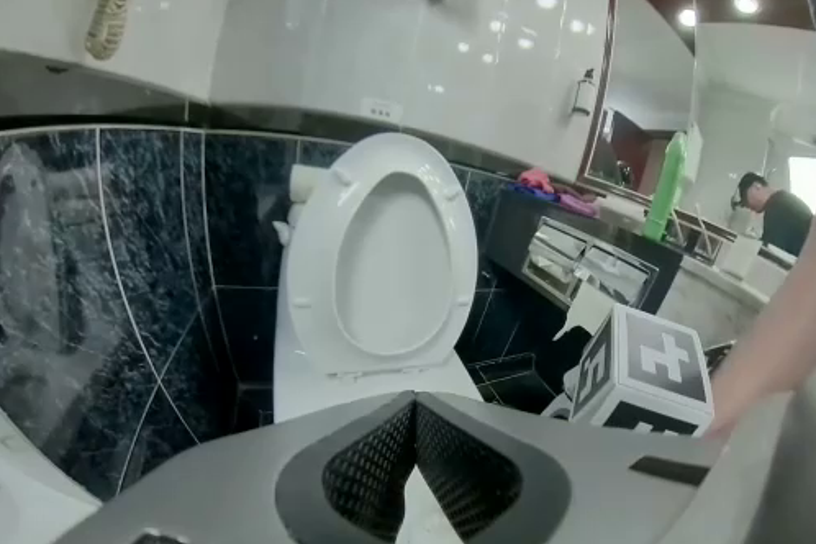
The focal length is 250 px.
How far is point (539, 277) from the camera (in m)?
0.602
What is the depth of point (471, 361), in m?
1.083
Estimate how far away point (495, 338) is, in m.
1.067
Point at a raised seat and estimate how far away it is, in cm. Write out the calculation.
Position in the image: (382, 246)
Opposite edges: (289, 253), (476, 253)
Size in pixels = 476 - 289 = 187 px
Physical size ≈ 33.7 cm
Depth = focal length · physical size / size in pixels = 250 · 33.7 / 187 = 45.1 cm
